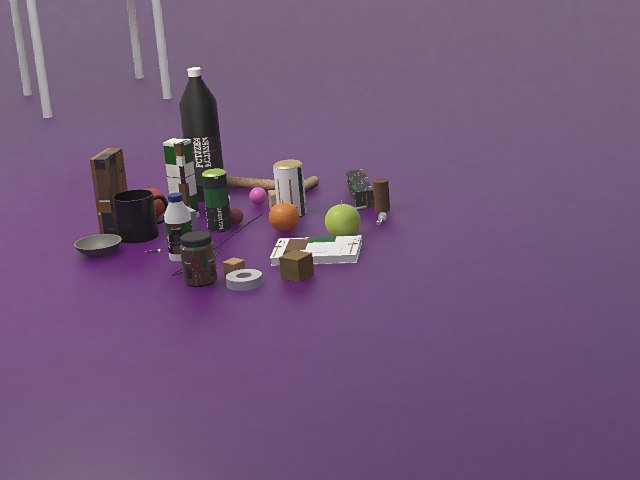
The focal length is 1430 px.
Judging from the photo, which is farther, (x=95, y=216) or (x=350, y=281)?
(x=95, y=216)

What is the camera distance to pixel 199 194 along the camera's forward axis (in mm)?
3374

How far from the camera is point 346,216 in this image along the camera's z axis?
9.837 feet

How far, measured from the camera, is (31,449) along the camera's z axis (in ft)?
7.193

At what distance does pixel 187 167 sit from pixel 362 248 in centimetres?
49.3

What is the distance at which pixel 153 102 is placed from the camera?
4.450 meters

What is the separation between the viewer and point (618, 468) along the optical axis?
1985 mm

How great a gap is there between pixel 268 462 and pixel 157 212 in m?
1.270

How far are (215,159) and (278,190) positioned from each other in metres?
0.246

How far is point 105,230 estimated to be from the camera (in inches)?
125.33

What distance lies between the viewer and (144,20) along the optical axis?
5.959 m

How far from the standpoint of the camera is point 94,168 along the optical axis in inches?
123.61

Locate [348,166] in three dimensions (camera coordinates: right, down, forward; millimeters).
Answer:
(71, -184, 3568)

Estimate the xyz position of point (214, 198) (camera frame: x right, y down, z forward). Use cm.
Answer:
(-23.0, -9.1, 311.4)

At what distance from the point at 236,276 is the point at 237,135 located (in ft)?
3.949

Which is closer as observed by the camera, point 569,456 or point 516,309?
point 569,456

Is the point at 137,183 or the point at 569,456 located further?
the point at 137,183
